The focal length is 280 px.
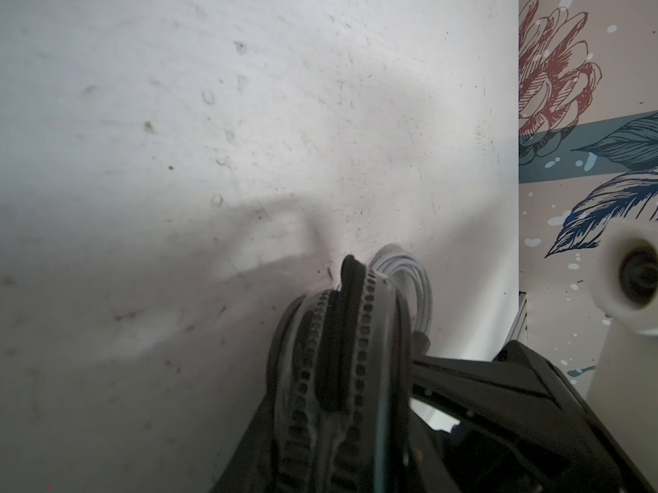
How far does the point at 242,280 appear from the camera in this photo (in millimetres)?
94

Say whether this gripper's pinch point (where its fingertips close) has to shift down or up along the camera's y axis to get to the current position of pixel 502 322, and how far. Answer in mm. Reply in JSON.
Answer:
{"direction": "down", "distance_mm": 59}

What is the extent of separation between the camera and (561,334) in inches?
22.13

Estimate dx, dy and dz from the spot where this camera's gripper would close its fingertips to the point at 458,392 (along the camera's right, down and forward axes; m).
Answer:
(0.047, 0.003, 0.008)

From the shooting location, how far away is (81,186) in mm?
63

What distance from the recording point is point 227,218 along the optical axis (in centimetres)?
8.9

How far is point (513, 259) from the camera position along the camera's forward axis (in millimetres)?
471

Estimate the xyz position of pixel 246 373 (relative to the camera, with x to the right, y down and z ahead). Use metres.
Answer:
(-0.029, 0.041, 0.097)

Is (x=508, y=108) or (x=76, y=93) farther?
(x=508, y=108)

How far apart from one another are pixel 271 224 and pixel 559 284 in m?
0.658

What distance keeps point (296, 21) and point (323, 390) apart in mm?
122

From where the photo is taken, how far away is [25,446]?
0.194 ft

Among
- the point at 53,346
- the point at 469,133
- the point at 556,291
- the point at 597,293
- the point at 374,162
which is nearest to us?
the point at 53,346

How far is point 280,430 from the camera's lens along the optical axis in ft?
0.230

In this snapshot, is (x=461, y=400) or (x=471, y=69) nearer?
(x=461, y=400)

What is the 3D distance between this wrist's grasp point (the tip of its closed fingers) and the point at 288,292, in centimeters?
3.8

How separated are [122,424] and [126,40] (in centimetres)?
9.0

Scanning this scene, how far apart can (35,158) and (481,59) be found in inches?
14.67

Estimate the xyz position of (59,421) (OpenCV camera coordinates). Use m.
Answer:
(-0.060, 0.036, 0.063)

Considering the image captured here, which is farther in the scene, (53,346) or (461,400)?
(461,400)

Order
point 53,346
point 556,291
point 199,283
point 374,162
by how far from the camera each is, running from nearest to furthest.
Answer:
point 53,346 < point 199,283 < point 374,162 < point 556,291

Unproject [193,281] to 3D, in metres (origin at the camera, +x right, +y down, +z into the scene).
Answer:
(-0.040, 0.010, 0.082)

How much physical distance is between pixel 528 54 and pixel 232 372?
2.246 ft

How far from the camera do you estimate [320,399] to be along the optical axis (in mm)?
71

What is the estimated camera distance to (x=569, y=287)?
536 mm

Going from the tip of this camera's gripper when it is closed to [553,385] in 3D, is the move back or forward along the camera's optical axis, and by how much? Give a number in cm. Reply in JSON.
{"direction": "forward", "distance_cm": 2.8}
